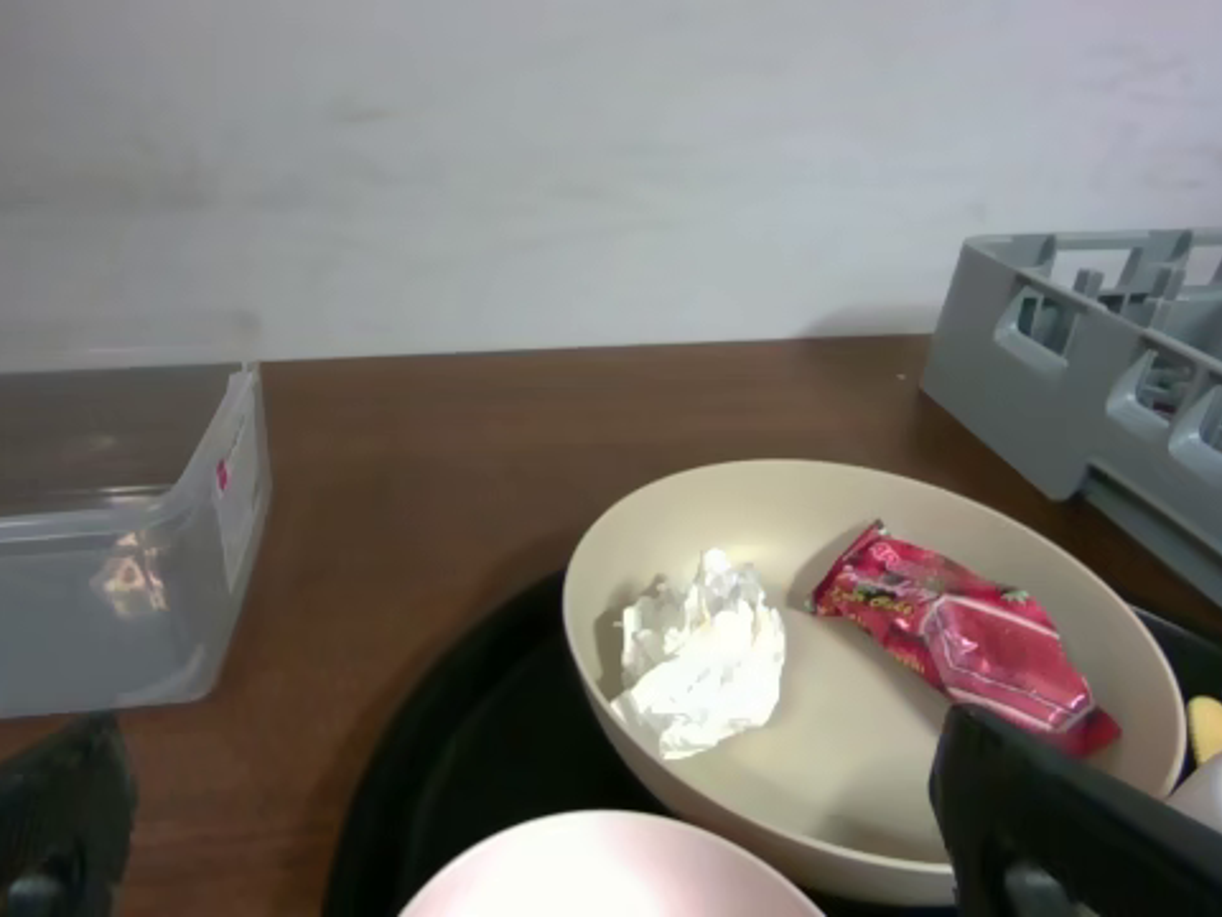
grip width for the red snack wrapper at pixel (958, 625): 4.8cm
the red snack wrapper at pixel (958, 625) depth: 31.2cm
depth reading for the tissue at pixel (703, 632): 29.3cm
camera range to the shallow black tray at pixel (495, 755): 29.9cm
